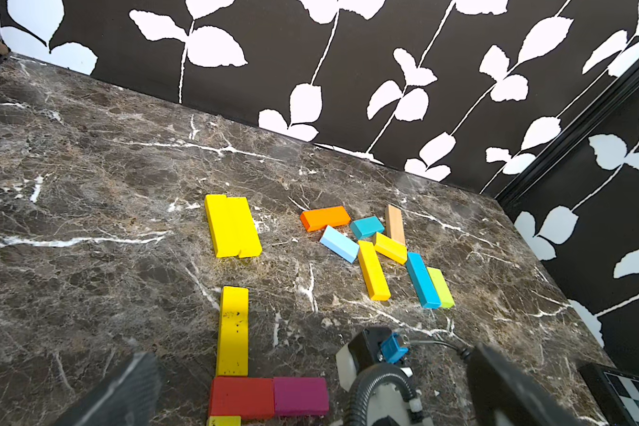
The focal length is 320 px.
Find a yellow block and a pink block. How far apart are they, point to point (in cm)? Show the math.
Yellow block: at (378, 289), depth ≈ 47.2 cm
Pink block: at (301, 395), depth ≈ 32.7 cm
Difference in the image plane ≈ 12.2 cm
Depth difference = 47.2 - 32.7 = 14.5 cm
Straight-line distance = √(difference in the image plane² + depth difference²) = √(12.2² + 14.5²) = 18.9 cm
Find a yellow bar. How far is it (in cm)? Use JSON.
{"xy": [234, 297], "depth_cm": 36.9}
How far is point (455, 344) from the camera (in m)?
0.480
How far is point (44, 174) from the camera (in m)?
0.390
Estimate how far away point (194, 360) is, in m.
0.322
